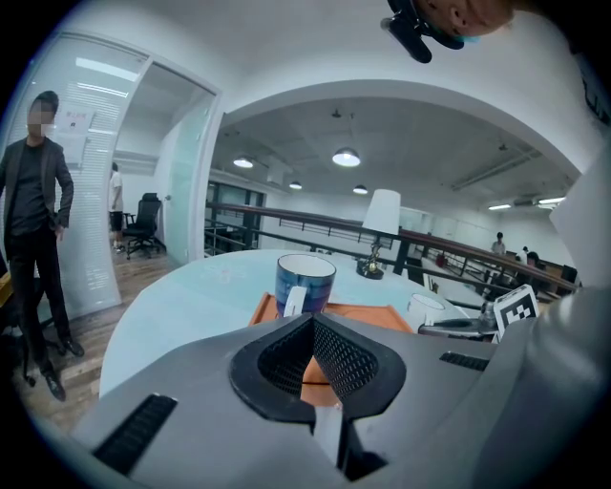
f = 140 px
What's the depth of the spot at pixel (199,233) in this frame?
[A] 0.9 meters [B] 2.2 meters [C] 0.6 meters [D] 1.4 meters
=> D
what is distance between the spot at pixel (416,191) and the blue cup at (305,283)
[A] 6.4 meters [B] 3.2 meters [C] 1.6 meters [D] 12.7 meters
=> A
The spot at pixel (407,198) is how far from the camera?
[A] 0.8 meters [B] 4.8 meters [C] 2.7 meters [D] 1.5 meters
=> B
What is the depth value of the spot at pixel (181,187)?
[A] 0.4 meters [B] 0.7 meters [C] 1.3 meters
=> C
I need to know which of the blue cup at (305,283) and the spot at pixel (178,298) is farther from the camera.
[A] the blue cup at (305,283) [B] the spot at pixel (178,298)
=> B
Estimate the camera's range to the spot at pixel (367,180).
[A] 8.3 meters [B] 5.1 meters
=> B
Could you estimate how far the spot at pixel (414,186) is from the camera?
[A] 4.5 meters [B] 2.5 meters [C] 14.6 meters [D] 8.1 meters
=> A
